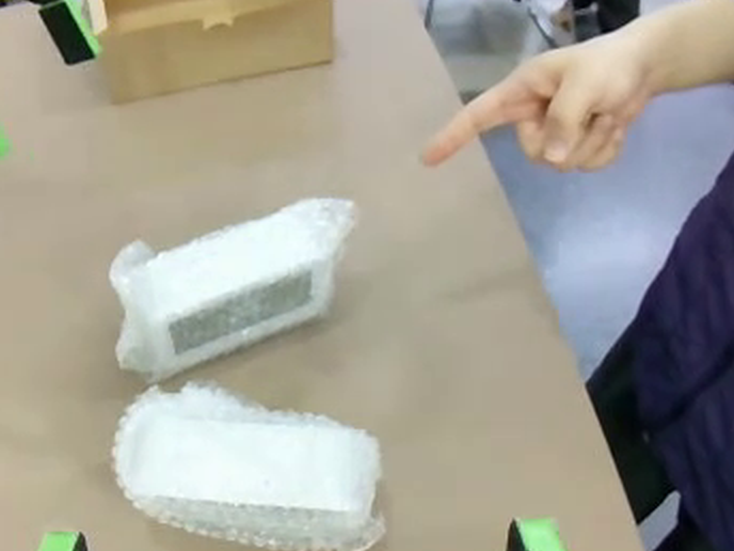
Query: When you look at this photo, can you tell me which of the two, point (511, 221) or point (423, 528), is positioned farther away from the camera that took it? Answer in a sentence.
Result: Between point (511, 221) and point (423, 528), the greater distance from the camera belongs to point (511, 221).
Query: When you look at this photo, can you tell me which of the two, point (538, 39) or point (641, 257), is positioned farther away from the camera that took it? Answer in a sentence.
Result: Between point (538, 39) and point (641, 257), the greater distance from the camera belongs to point (538, 39).
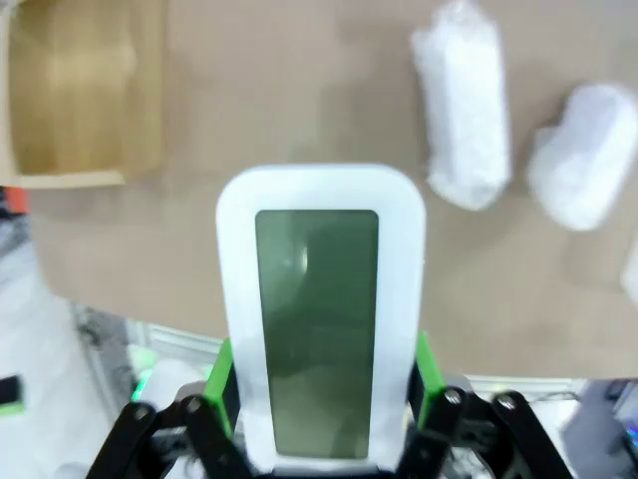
Query: When you look at this photo, can you tell me which of the two, the box located at (86, 90) or the unwrapped clock located at (320, 299), is positioned farther away from the camera that took it? Answer in a sentence.
Result: Between the box located at (86, 90) and the unwrapped clock located at (320, 299), the greater distance from the camera belongs to the box.
Query: When you look at this photo, can you tell me which of the two, point (219, 70) or point (413, 454), is positioned farther away from the camera that took it? Answer in a sentence.
Result: Between point (219, 70) and point (413, 454), the greater distance from the camera belongs to point (219, 70).
